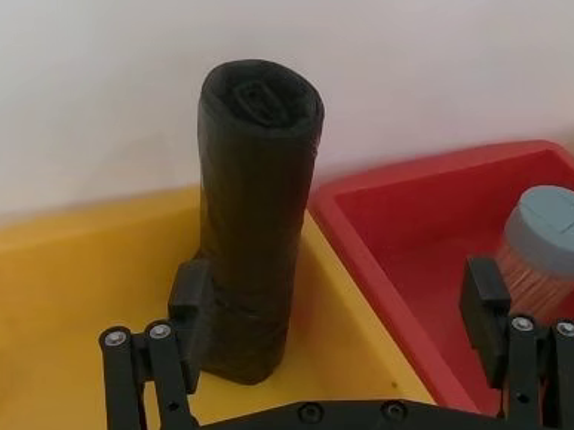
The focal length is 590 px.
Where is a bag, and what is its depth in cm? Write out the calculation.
Position in the image: (255, 223)
Opposite edges: (200, 217), (300, 231)
Apparent span = √((300 − 200)² + (231 − 217)²) = 101 px
Actual span ≈ 4.1 cm
Depth = focal length × actual span / apparent span = 590 × 4.1 / 101 = 24.0 cm
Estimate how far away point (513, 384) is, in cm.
13.8
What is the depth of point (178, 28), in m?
0.246
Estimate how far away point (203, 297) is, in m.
0.163
